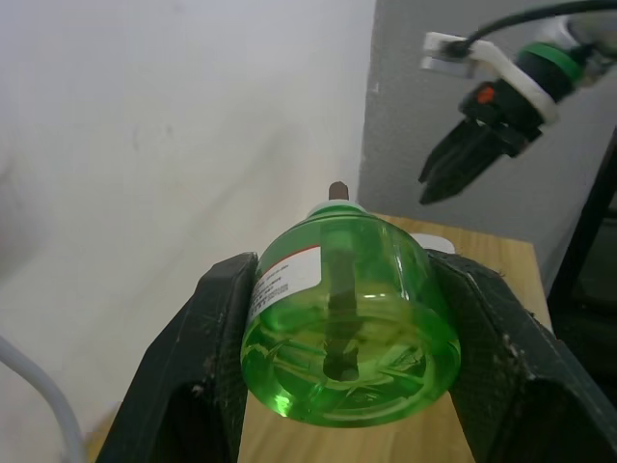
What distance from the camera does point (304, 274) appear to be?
0.07 meters

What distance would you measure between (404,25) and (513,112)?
1.230 ft

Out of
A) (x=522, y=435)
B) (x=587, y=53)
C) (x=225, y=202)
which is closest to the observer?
(x=522, y=435)

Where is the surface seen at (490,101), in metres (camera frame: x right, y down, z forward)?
(0.127, -0.088, 0.256)

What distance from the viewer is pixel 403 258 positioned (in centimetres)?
7.6

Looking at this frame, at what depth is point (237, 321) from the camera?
72mm

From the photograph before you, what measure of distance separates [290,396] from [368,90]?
0.61 meters

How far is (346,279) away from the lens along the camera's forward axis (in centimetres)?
6.9

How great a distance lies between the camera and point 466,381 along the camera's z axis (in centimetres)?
7.1

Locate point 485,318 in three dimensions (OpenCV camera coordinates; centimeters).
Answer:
(3.1, 1.5, 6.5)

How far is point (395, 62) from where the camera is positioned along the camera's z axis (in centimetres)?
58.3

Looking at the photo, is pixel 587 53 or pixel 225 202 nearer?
pixel 587 53

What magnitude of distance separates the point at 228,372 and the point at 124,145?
0.20m

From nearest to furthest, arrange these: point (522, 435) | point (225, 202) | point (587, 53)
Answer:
point (522, 435)
point (587, 53)
point (225, 202)

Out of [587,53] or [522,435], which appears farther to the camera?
[587,53]

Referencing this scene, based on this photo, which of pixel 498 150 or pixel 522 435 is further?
pixel 498 150

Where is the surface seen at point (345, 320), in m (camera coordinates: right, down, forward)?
(0.007, 0.016, 0.066)

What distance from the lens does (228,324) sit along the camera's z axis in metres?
0.07

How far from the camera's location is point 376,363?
74 millimetres

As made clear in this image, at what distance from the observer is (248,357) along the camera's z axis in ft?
0.24

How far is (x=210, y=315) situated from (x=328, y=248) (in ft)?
0.08

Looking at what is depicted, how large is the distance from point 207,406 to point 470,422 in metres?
0.05
